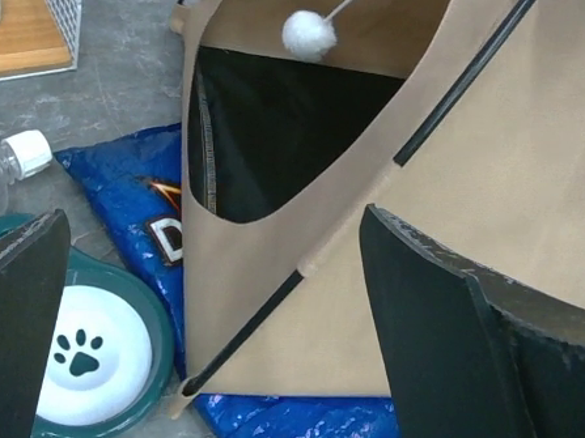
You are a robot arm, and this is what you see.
Suppose a robot labels objects in order along a horizontal pass, and the white pom-pom gets an earlier label than the tent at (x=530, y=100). Did it start at the left or right?

left

Is the tent less or more of a hazard to an arm working on the left side of the view than to one on the right?

less

If a grayscale depth render shows close things white and distant things black, which would be whiter, the tent or the white pom-pom?

the tent

A caption banner slides in from one edge of the photo. From which edge, top or bottom, must it come to cover the white pom-pom before the tent?

top

If the camera's far clipping plane were pulled steadily inward, which of the white pom-pom or the tent would get clipped first?

the white pom-pom

